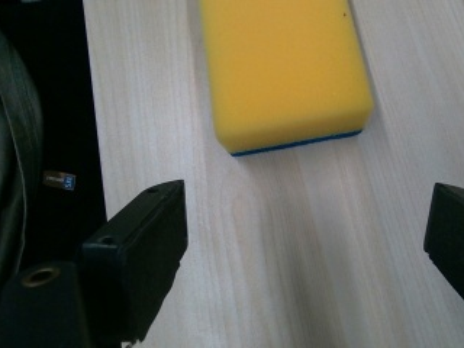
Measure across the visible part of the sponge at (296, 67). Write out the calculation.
Actual size ≈ 7.0 cm
Edge pixels: (209, 79), (363, 59)
Size in the image = sqrt((363 - 209)^2 + (79 - 59)^2) = 155 px
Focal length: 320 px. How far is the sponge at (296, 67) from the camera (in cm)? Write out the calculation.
Distance from the camera = focal length * actual size / size in the image = 320 * 7.0 / 155 = 14.5 cm
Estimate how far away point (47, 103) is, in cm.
29.6
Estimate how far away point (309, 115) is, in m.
0.14
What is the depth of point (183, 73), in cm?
18.1
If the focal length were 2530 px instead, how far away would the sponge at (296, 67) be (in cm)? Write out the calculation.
Distance from the camera = focal length * actual size / size in the image = 2530 * 7.0 / 155 = 114.3 cm
